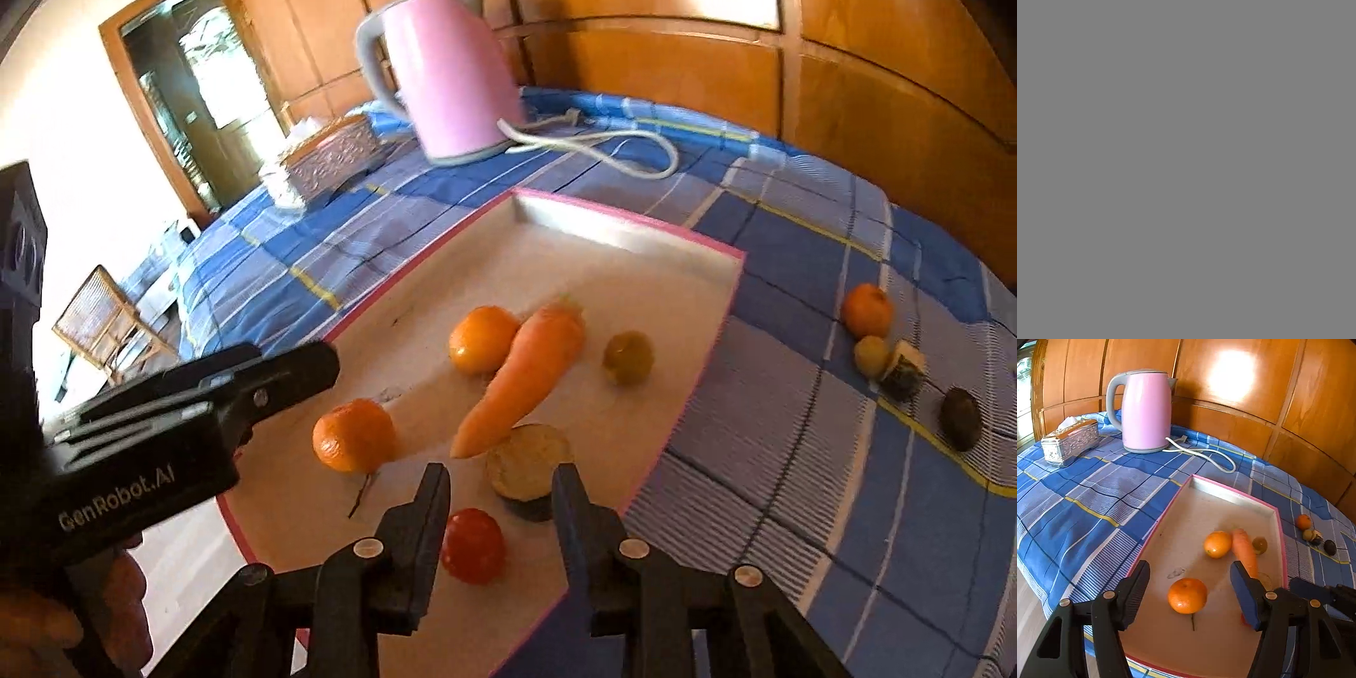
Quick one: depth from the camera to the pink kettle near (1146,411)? about 353 mm
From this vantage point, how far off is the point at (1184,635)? about 130 mm
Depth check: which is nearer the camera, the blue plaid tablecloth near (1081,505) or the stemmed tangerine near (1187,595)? the stemmed tangerine
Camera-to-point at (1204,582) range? about 183 mm
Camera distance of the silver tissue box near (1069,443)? about 331 mm
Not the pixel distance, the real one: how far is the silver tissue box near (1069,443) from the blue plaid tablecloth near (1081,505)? about 236 mm
